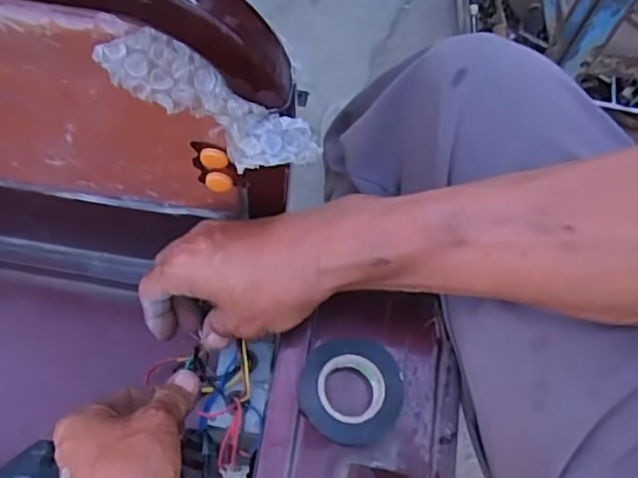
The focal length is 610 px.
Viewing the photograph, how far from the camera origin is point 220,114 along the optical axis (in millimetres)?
282

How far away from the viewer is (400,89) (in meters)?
0.422

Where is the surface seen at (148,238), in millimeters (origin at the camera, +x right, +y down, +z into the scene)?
(-155, 0, 550)

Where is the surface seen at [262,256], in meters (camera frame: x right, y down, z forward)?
(-0.032, 0.010, 0.342)

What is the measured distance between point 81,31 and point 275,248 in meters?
0.148

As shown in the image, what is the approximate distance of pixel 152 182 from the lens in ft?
1.205

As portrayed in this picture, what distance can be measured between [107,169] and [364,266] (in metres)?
0.164

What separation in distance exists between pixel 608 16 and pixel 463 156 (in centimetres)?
38.2

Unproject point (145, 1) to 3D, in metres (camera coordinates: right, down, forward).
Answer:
(-0.068, -0.093, 0.236)

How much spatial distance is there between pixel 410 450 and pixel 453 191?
0.154 metres

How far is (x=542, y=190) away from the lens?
324mm

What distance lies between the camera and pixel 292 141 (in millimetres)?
292

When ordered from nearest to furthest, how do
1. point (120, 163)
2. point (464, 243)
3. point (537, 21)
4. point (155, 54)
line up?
point (155, 54) < point (464, 243) < point (120, 163) < point (537, 21)

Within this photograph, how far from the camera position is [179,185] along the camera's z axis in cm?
37.6

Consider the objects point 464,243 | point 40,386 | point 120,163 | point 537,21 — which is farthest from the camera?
point 537,21

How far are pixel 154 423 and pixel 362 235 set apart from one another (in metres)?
0.157

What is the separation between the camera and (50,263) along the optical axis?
552 millimetres

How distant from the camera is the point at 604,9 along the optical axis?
0.637 m

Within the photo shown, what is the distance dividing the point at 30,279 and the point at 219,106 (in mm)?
384

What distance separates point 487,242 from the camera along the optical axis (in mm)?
320

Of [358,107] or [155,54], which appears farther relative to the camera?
[358,107]

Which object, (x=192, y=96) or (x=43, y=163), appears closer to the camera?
(x=192, y=96)

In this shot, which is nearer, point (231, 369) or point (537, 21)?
point (231, 369)
